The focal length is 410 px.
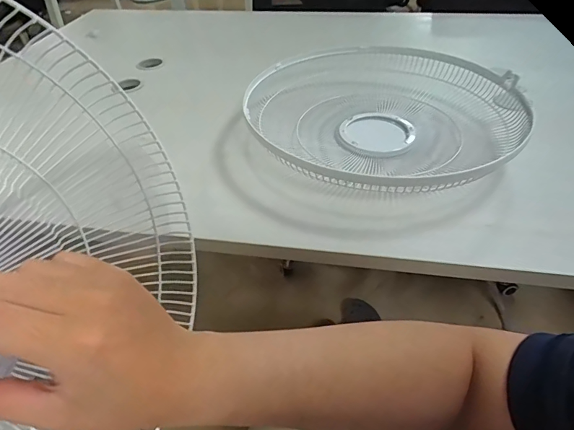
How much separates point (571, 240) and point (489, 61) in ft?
2.447

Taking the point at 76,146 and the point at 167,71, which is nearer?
the point at 76,146

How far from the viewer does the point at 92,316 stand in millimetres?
214

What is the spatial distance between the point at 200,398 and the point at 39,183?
22.0cm

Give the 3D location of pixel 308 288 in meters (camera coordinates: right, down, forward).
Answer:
(0.070, 0.237, 1.328)

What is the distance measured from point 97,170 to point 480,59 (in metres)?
1.064

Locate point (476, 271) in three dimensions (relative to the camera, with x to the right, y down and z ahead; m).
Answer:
(0.231, 0.069, 0.500)

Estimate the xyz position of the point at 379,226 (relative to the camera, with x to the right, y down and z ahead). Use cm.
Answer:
(12.5, 1.6, 55.3)

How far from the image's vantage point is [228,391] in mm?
269

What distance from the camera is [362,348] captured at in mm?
327

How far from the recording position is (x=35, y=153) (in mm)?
349

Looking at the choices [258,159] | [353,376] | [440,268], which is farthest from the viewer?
[258,159]

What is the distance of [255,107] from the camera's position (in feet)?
2.250

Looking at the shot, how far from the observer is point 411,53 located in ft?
2.771

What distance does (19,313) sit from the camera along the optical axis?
0.198 metres

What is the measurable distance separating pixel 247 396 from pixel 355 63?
2.470 ft

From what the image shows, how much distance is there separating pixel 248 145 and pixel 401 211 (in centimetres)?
28.7

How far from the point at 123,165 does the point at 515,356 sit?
0.374 meters

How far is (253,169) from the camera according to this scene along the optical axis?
669 millimetres

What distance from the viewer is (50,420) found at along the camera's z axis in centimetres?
22.4

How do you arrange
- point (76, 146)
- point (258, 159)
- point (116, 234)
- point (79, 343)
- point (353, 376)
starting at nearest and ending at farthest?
point (79, 343) < point (353, 376) < point (76, 146) < point (116, 234) < point (258, 159)

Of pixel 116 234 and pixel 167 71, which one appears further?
pixel 167 71

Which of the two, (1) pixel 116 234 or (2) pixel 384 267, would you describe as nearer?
(1) pixel 116 234
